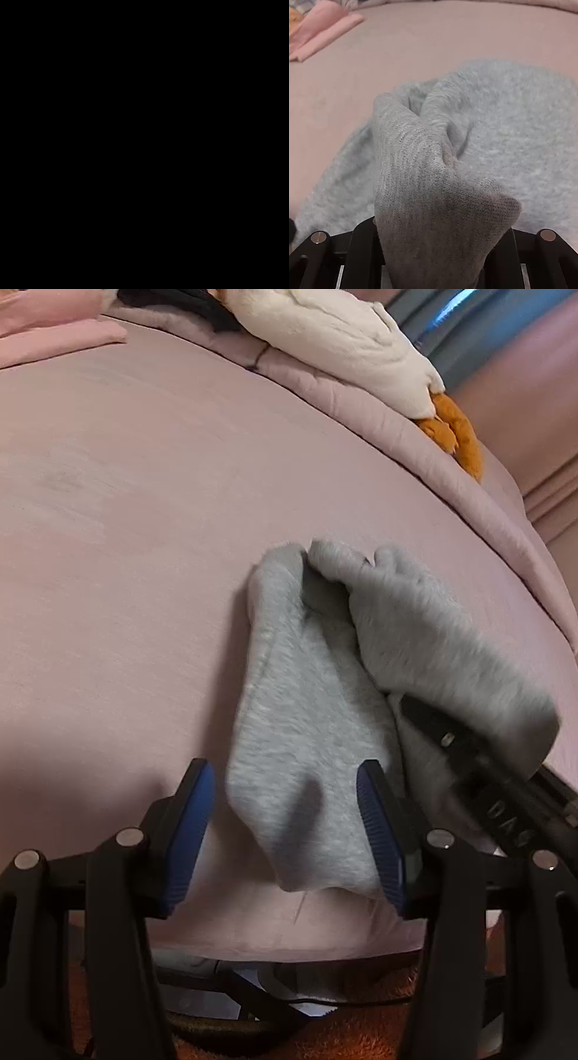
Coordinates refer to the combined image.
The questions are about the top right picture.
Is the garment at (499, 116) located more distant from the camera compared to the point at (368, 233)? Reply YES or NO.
YES
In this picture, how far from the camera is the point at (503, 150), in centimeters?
Around 13.8 cm.
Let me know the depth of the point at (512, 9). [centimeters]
Roughly 43.9 cm.
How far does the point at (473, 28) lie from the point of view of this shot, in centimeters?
It's 37.8 cm away.
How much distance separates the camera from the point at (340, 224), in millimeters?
Looks like 124 mm.
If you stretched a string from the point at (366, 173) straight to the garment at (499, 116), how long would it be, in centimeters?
Approximately 11.2 cm.
